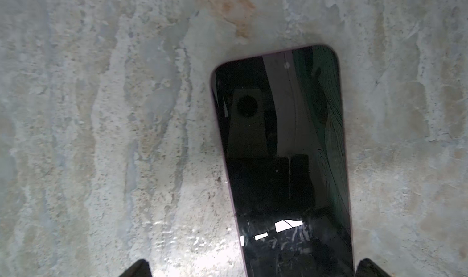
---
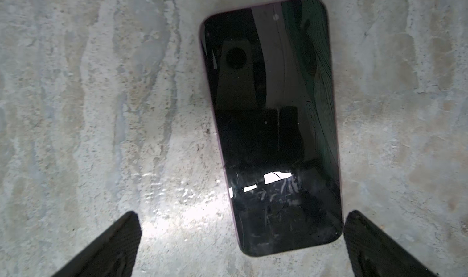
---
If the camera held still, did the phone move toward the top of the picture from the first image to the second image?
Yes

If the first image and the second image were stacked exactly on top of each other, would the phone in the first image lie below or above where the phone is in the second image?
Below

